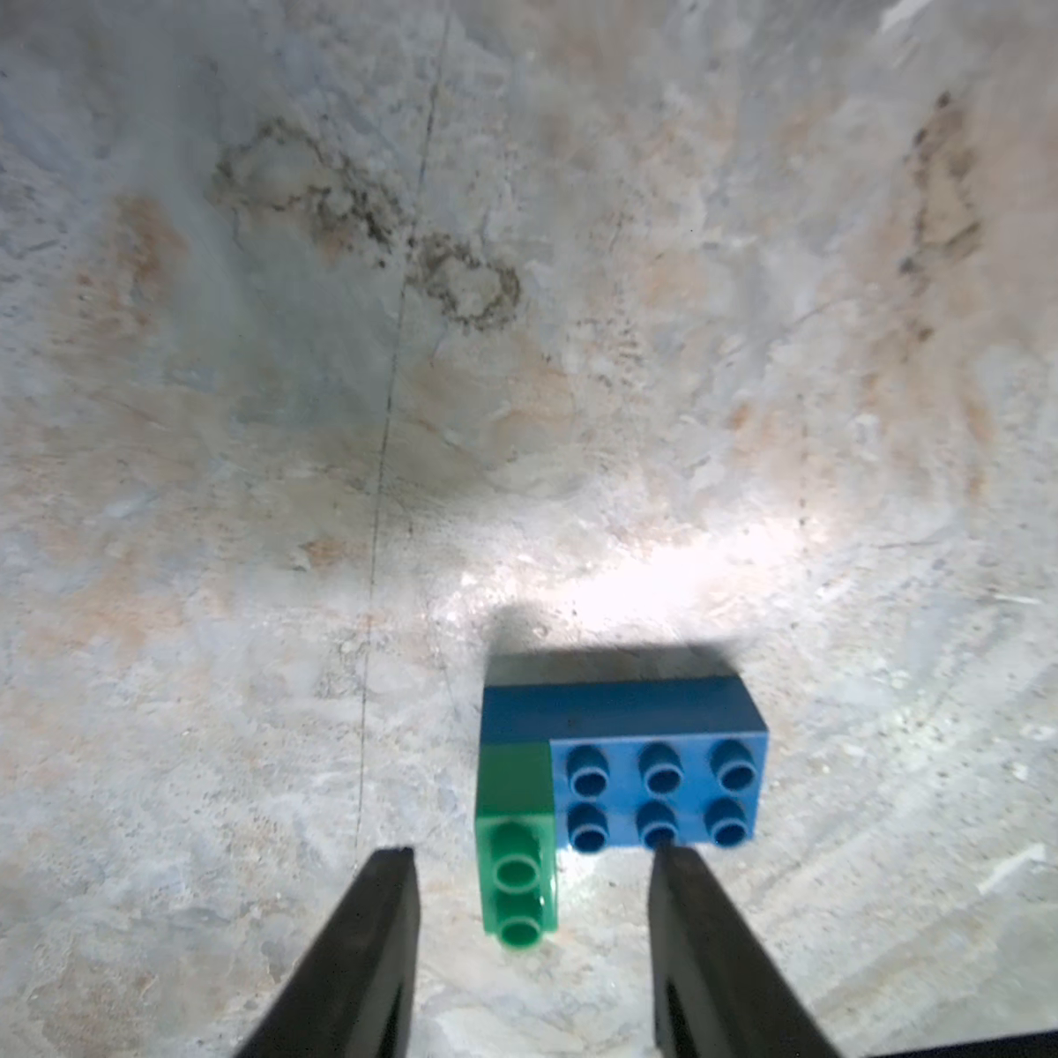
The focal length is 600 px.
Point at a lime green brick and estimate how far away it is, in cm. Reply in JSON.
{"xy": [513, 784], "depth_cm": 12.3}
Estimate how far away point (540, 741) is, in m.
0.132
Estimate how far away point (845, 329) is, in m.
0.115
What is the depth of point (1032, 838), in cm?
16.9
